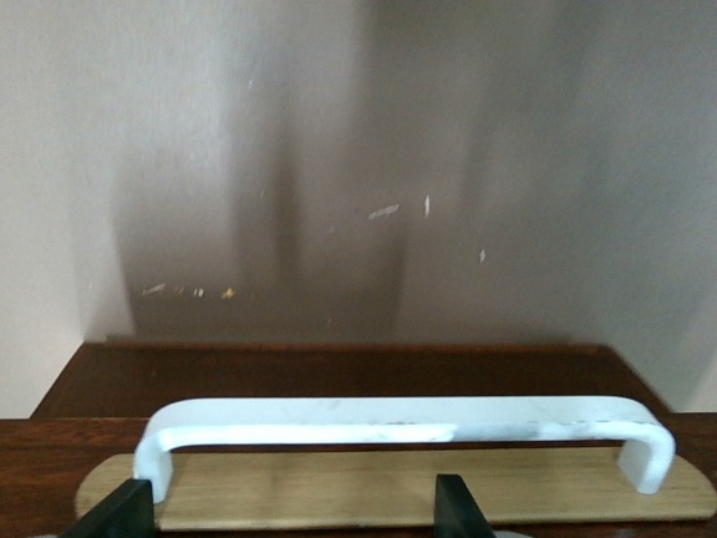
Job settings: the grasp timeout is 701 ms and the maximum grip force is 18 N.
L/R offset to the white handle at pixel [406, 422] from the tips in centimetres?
Roughly 3.3 cm right.

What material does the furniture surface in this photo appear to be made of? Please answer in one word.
Wood

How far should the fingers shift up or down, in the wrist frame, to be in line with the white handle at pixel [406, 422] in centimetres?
Move 3.3 cm up.

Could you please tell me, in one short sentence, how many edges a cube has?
A cube has 12 edges.

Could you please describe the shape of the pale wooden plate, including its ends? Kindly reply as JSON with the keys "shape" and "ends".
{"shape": "long strip", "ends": "rounded"}

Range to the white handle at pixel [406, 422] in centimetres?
13.2 cm from the camera.

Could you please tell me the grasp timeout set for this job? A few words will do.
701 ms

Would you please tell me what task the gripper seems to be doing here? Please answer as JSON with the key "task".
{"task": "reaching for a handle, perhaps to grasp or pull it"}

